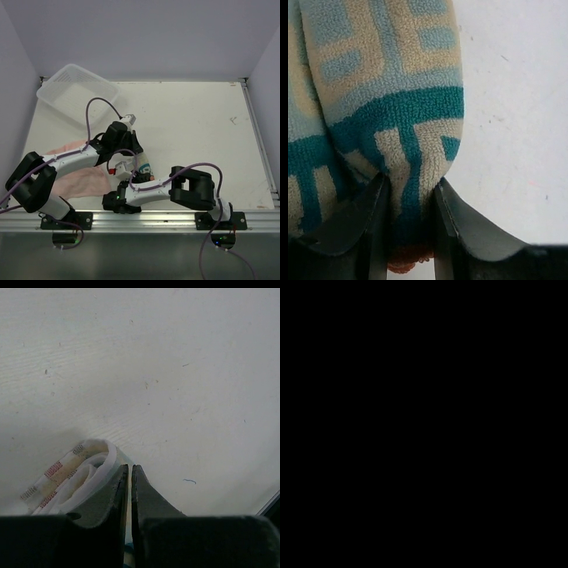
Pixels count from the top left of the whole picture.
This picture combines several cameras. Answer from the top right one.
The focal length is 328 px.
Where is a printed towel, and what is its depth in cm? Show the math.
Position in the image: (383, 31)
Opposite edges: (322, 106), (462, 79)
Size in pixels = √((462 - 322)² + (106 - 79)²) = 143 px
Physical size ≈ 5.8 cm
Distance = focal length · physical size / size in pixels = 328 · 5.8 / 143 = 13.3 cm
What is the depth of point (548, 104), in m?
0.342
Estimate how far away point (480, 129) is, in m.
0.257
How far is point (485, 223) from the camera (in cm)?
9.0
